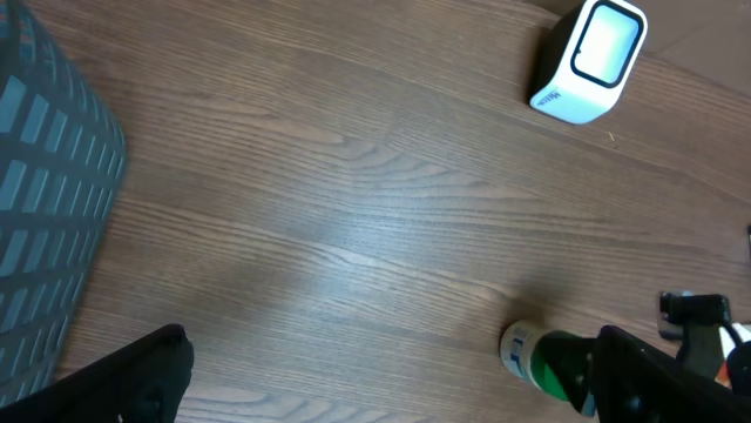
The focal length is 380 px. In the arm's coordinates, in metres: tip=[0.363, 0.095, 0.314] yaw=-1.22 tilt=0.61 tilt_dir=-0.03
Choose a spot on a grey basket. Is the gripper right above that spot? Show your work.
Grey basket: at (61, 131)
Where the gripper would land: (299, 274)
Offset right in the picture: about -0.152 m
Offset up in the picture: about 0.093 m
Picture right, in the arm's axes = (cos(yaw), sin(yaw)) = (cos(-1.22), sin(-1.22)) = (0.344, -0.939)
Picture up, in the arm's axes = (-sin(yaw), cos(yaw)) = (0.939, 0.344)
Move = offset right * picture right + offset up * picture up = -0.152 * (0.344, -0.939) + 0.093 * (0.939, 0.344) = (0.035, 0.175) m
New position = tip + move = (0.363, 0.095) + (0.035, 0.175) = (0.398, 0.270) m
Length of the move = sqrt(0.035^2 + 0.175^2) = 0.178 m
Lined up (within 0.02 m)? 0.178 >= 0.02, so no
